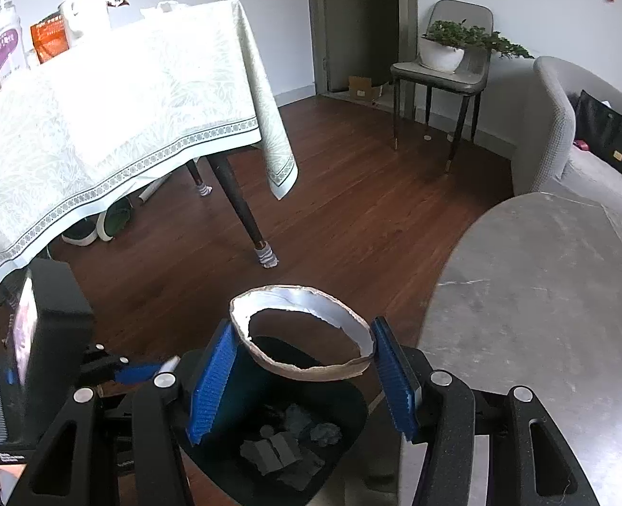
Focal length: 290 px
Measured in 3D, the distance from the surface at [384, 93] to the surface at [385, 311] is 1979 mm.
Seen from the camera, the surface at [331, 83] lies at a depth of 2080 mm.
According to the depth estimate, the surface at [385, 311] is 759 mm from the camera.
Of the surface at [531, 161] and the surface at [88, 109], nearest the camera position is the surface at [88, 109].
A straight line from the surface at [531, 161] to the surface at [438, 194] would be 424 mm long.
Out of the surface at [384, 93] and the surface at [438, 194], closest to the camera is the surface at [438, 194].
